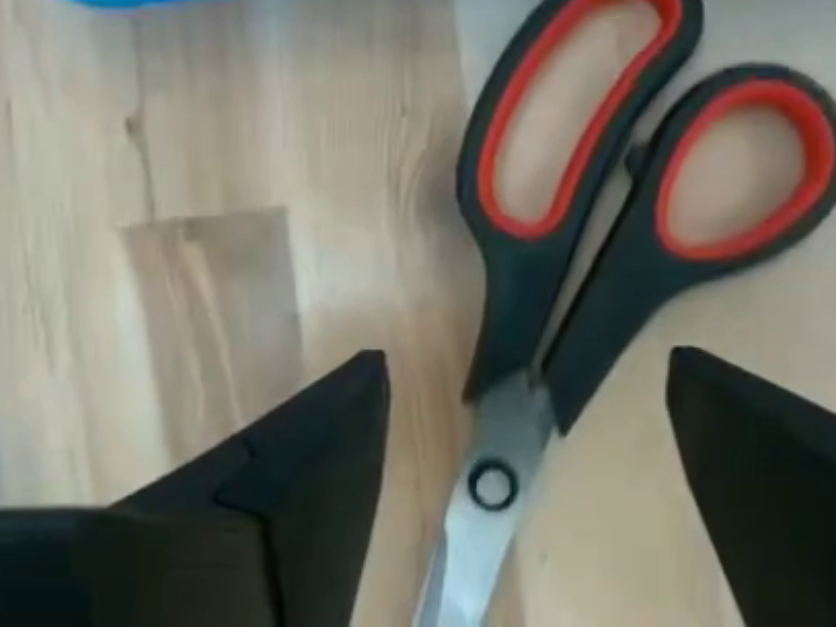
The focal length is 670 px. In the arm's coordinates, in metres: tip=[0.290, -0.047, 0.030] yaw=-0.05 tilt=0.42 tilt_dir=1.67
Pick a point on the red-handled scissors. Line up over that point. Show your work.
Red-handled scissors: at (625, 218)
Where the gripper would land: (524, 361)
Offset right in the picture ≈ 0.021 m
Offset up in the picture ≈ 0.031 m
Picture right, in the arm's axes = (cos(yaw), sin(yaw)) = (cos(-0.05), sin(-0.05)) = (0.999, -0.050)
Picture up, in the arm's axes = (-sin(yaw), cos(yaw)) = (0.050, 0.999)
Move = offset right × picture right + offset up × picture up = 0.021 × (0.999, -0.050) + 0.031 × (0.050, 0.999) = (0.023, 0.030) m
New position = tip + move = (0.290, -0.047) + (0.023, 0.030) = (0.313, -0.017) m
Distance to move = √(0.023² + 0.030²) = 0.038 m
Lined up to begin with (within 0.02 m)? 0.038 ≥ 0.02, so no
